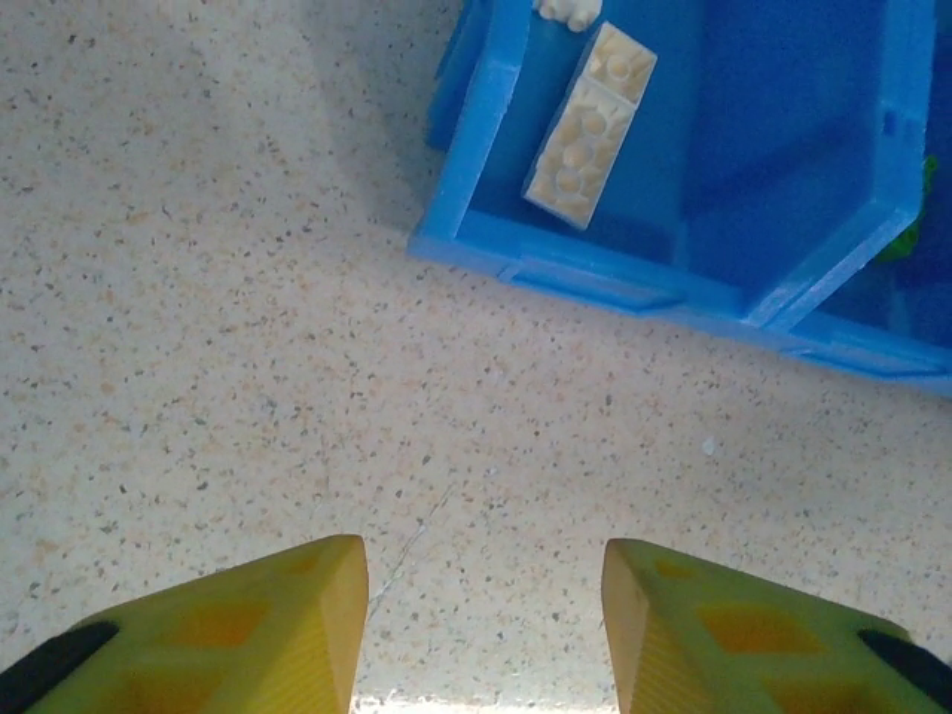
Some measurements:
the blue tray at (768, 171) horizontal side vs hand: Right.
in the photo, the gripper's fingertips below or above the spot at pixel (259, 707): Above.
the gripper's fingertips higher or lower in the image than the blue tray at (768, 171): Lower.
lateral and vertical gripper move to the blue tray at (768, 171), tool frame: Right: 12.3 cm, then up: 3.1 cm.
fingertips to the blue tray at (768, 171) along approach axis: 19.5 cm.
